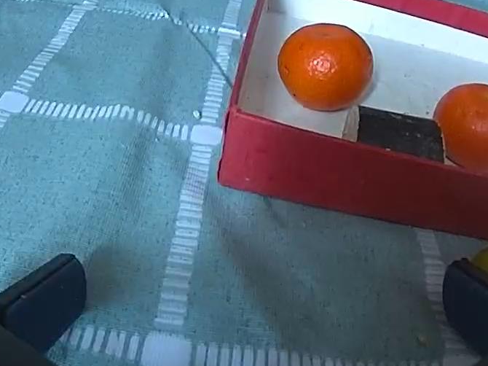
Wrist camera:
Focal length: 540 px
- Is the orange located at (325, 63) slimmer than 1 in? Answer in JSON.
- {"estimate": false}
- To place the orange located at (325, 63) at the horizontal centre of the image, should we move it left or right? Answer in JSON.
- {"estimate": "left"}
